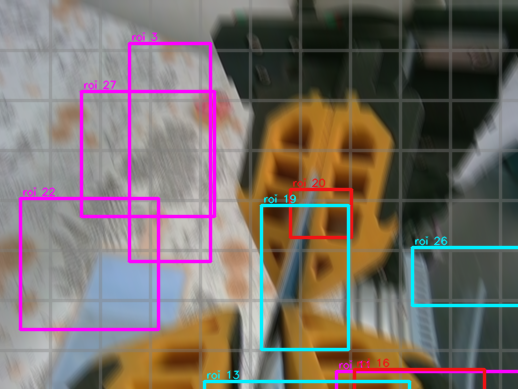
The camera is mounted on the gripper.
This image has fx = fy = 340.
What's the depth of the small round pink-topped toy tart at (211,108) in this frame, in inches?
20.2 inches
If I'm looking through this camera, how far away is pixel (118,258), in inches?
13.9 inches
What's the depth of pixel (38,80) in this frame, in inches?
19.1 inches
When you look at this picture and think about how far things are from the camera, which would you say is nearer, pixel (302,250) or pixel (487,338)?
Pixel (302,250)
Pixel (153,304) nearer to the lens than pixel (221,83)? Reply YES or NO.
YES
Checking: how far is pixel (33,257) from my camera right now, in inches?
13.5 inches
